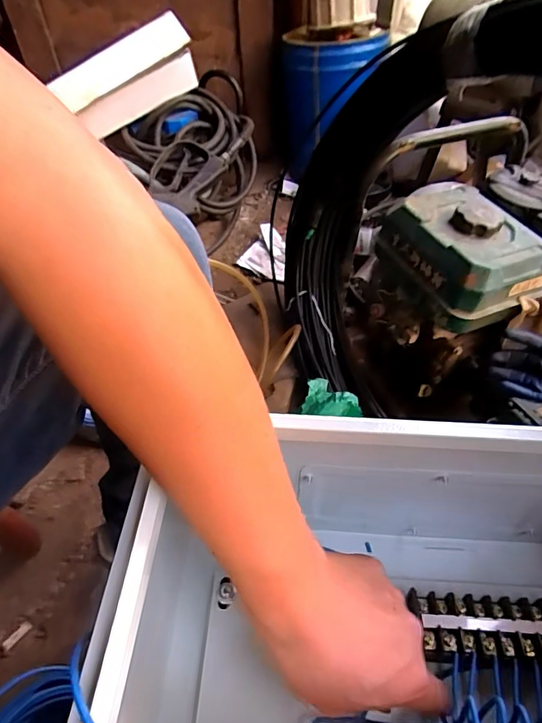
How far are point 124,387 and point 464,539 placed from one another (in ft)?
1.18

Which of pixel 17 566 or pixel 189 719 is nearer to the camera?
pixel 189 719

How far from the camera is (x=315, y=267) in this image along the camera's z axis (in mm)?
788

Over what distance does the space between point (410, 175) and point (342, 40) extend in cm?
34.8

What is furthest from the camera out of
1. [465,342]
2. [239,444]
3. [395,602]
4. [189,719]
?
[465,342]

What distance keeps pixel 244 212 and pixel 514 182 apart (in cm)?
71.2

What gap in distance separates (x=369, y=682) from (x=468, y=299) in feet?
1.76

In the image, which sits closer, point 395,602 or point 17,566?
point 395,602

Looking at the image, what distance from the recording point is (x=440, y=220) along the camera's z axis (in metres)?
0.71

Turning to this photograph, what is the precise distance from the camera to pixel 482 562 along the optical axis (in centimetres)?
40.0

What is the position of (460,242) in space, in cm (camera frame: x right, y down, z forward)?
(28.0, -17.4, 66.1)

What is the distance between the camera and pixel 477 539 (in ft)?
1.31

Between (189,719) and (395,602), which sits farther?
(189,719)

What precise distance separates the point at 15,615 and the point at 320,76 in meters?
1.20

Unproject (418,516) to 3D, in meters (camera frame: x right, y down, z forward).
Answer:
(0.129, 0.136, 0.385)

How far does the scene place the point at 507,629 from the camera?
0.31 metres

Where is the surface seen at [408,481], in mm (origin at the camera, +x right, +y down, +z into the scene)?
(103, 90, 330)

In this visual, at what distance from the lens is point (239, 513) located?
0.20 meters

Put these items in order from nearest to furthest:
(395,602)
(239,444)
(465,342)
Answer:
(239,444) → (395,602) → (465,342)

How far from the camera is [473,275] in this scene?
628 mm

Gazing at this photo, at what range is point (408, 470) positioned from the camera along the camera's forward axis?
12.60 inches

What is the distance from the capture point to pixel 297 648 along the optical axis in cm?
22.8

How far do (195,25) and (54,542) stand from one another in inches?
48.18
